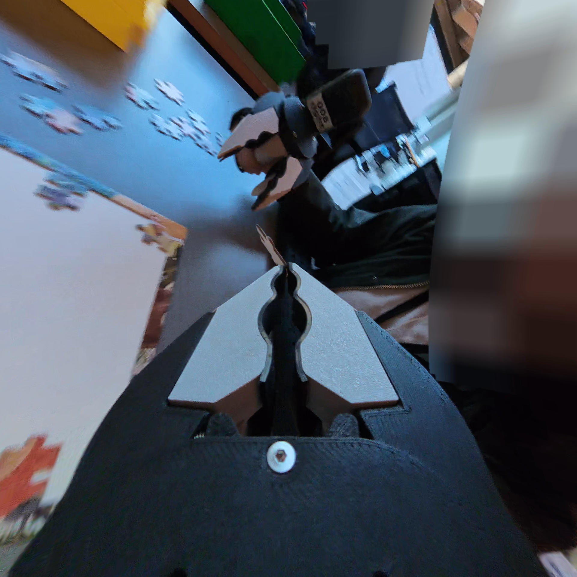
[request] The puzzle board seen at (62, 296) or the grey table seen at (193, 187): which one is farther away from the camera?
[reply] the grey table
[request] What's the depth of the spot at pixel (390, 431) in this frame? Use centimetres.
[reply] 5.8 cm
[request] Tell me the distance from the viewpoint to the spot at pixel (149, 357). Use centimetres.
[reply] 25.0 cm
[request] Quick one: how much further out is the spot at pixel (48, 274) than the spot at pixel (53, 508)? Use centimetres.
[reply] 4.4 cm
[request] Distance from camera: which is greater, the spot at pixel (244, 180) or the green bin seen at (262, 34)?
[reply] the green bin seen at (262, 34)
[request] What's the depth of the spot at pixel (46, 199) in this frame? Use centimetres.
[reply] 23.5 cm
